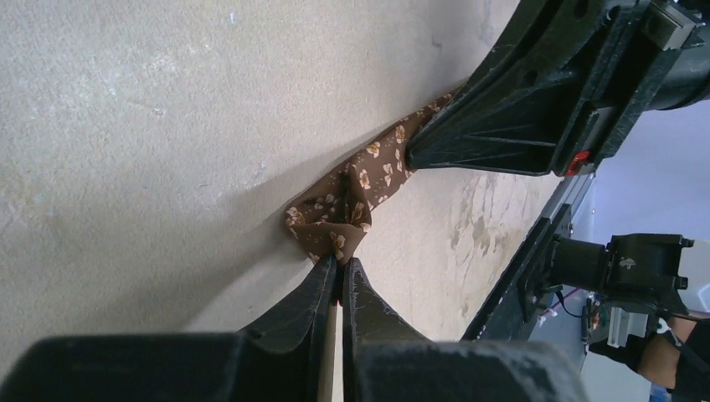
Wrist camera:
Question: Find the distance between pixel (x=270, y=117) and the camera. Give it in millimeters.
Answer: Roughly 154 millimeters.

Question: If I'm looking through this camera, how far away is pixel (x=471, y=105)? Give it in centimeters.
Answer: It's roughly 19.0 centimeters from the lens.

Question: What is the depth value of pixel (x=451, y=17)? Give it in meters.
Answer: 0.250 meters, roughly.

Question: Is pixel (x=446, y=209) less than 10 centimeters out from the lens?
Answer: No.

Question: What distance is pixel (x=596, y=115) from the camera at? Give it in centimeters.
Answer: 16.9 centimeters.

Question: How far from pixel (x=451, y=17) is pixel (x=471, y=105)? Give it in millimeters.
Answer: That's roughly 98 millimeters.

